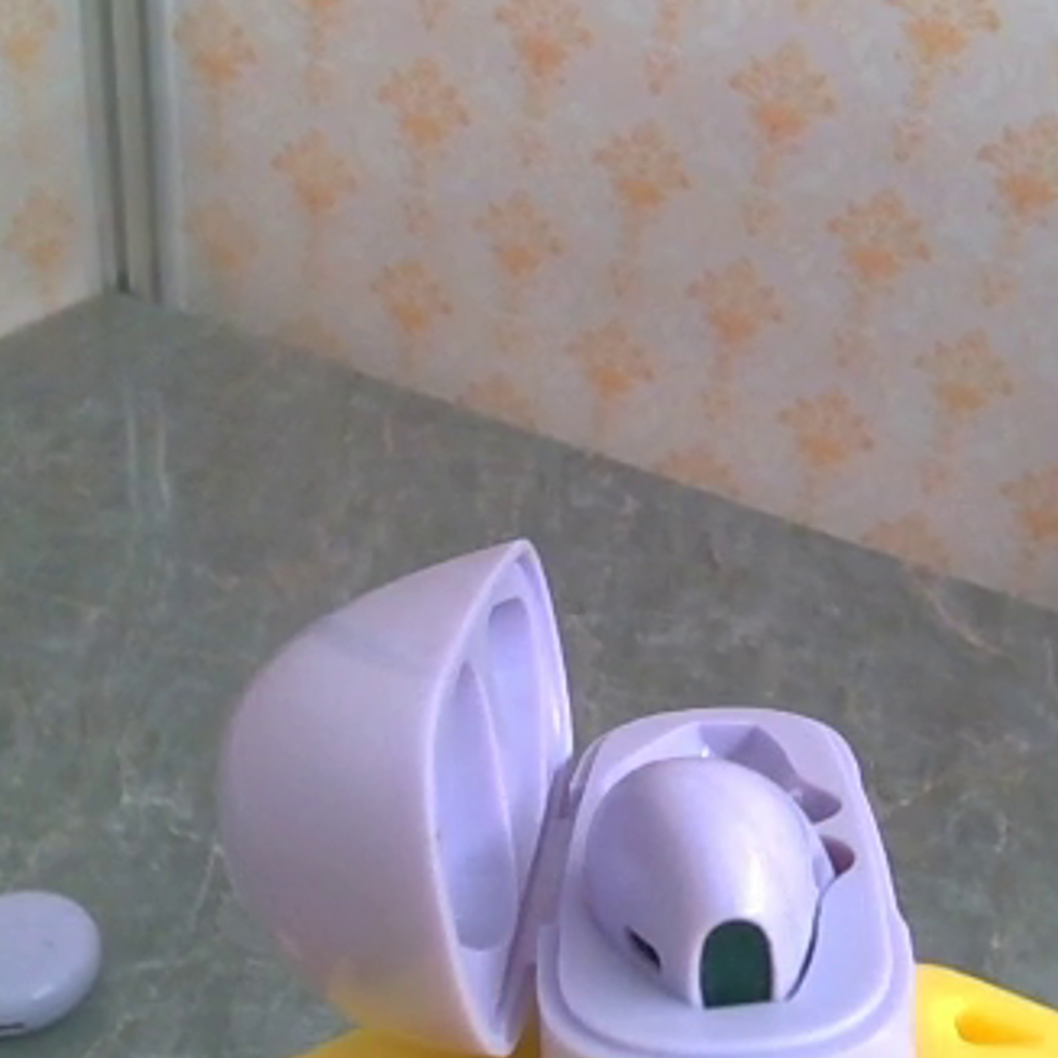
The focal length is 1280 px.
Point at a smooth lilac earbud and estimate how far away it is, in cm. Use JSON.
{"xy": [710, 868], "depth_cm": 6.1}
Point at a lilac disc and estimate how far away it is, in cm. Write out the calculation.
Position in the image: (17, 959)
Endpoints: (14, 894), (14, 1033)
Span in the image = 1033 - 894 = 139 px
Physical span ≈ 4.6 cm
Distance = focal length × physical span / span in the image = 1280 × 4.6 / 139 = 42.4 cm
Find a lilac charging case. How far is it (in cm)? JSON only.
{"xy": [415, 836], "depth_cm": 5.8}
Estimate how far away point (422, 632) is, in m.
0.068
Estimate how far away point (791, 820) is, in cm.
6.7
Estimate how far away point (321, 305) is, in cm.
84.5
